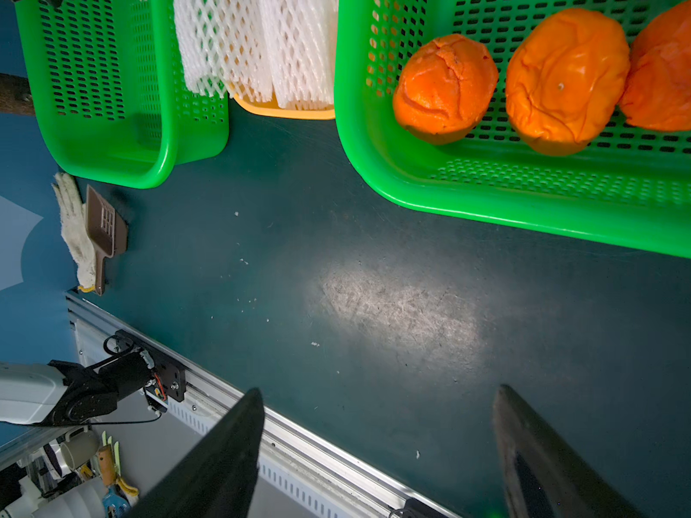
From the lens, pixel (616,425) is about 22.8cm away.
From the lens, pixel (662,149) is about 17.5cm away.
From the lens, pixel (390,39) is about 19.4cm away.
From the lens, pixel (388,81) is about 20.3cm away.
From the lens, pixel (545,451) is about 6.7cm away.
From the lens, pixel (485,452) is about 29.3cm away.
